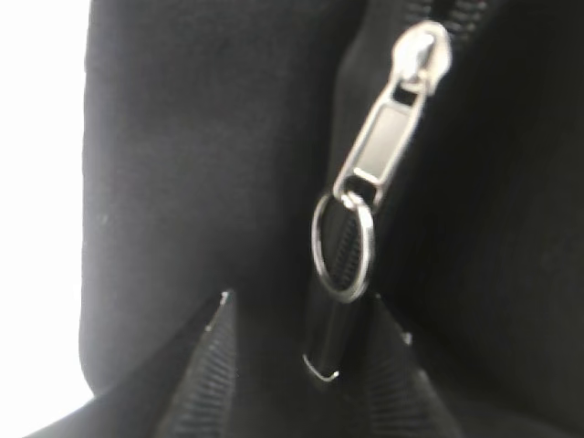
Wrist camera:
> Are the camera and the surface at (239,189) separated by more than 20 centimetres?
No
